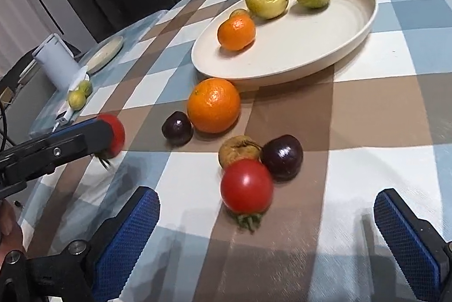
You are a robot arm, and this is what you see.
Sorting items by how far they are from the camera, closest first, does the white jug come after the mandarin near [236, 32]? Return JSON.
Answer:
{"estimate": "yes"}
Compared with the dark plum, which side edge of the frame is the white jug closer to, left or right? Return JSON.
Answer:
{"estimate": "left"}
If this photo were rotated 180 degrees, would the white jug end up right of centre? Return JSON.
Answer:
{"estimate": "yes"}
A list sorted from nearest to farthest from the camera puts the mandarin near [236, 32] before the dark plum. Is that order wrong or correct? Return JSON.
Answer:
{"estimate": "wrong"}
